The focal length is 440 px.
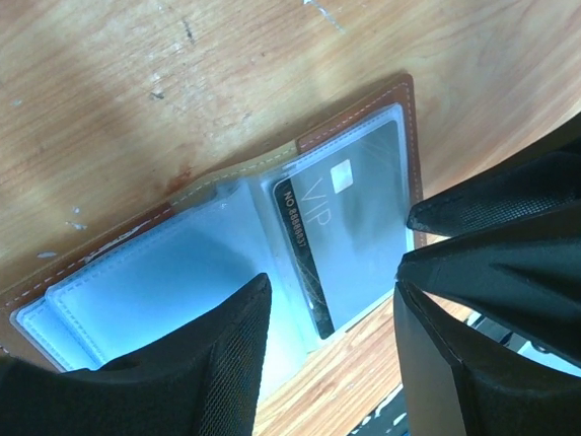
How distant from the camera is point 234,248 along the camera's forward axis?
140 millimetres

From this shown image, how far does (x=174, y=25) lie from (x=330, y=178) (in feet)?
0.22

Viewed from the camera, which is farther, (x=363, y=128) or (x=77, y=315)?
(x=363, y=128)

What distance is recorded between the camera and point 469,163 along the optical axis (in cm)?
21.2

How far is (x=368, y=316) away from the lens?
22.1 centimetres

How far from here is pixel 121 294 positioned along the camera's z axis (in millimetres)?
124

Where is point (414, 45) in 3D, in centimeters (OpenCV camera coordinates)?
(4.6, -6.5, 16.1)

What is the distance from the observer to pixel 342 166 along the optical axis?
0.15 meters

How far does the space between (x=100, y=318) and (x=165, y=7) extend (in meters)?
0.08

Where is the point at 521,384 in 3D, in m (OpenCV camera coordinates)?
(0.033, 0.024, 0.059)

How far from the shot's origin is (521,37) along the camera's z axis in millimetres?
192

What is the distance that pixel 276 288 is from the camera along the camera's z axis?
0.517ft

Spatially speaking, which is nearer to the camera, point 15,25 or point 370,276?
point 15,25

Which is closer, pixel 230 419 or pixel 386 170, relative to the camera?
pixel 230 419

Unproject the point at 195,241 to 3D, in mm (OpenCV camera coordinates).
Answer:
(-28, 7, 132)

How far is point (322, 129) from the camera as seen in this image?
0.474ft

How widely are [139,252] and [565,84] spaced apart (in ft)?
0.78

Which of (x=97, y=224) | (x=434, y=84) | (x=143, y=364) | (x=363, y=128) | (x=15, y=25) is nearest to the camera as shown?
(x=143, y=364)

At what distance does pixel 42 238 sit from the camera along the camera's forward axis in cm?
12.1

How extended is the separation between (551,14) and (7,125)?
0.22 metres

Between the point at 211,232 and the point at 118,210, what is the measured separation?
0.03m

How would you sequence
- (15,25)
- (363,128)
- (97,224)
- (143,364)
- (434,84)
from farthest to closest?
(434,84), (363,128), (97,224), (15,25), (143,364)

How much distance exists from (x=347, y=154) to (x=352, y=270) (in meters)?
0.05
